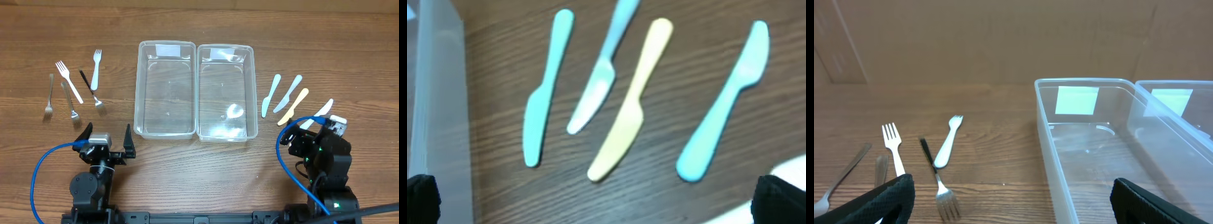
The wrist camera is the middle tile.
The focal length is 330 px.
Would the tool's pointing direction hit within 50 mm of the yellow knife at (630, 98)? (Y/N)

N

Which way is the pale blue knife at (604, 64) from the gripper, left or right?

My answer: right.

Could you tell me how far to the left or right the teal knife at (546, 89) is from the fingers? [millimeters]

44 mm to the left.

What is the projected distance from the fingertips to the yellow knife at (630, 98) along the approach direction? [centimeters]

Around 19.7 cm to go.

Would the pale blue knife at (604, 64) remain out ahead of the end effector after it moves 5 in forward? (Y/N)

Y

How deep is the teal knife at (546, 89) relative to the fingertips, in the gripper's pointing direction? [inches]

Looks like 8.6 in.

